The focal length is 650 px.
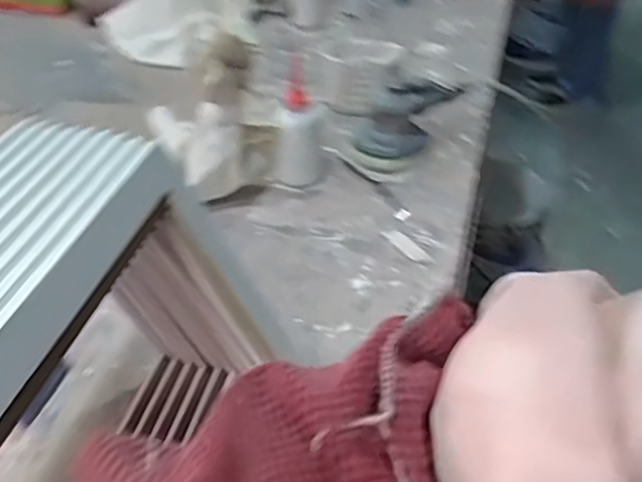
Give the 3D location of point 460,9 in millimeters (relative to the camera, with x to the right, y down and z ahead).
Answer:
(281, -466, 1307)

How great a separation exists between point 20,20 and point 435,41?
34.50 inches

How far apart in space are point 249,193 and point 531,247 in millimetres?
949

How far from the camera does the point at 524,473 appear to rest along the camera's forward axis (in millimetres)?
177

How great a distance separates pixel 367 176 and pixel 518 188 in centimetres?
108.0

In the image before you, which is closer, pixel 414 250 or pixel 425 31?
pixel 414 250

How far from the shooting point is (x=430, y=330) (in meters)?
0.224

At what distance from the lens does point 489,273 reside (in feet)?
4.875

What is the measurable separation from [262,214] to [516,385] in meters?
0.615

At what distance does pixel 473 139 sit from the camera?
913 millimetres

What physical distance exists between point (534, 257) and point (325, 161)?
0.897 meters

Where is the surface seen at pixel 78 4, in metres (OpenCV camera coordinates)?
(-0.496, -0.483, 1.319)

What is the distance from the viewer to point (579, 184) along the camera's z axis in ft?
7.874

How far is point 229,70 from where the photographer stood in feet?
2.438

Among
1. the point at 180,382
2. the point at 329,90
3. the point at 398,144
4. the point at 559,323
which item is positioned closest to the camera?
the point at 559,323

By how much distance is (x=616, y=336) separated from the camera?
0.185 metres

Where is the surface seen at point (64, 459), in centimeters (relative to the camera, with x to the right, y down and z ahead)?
(-20.8, 17.7, 52.4)

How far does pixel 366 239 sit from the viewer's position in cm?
73.9

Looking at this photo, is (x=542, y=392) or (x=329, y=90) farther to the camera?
(x=329, y=90)

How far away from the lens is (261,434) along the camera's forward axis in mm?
223

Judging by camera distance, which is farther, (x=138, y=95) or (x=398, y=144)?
(x=138, y=95)

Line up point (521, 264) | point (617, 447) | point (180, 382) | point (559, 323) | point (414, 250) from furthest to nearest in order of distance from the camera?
1. point (521, 264)
2. point (414, 250)
3. point (180, 382)
4. point (559, 323)
5. point (617, 447)

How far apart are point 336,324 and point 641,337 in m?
0.459
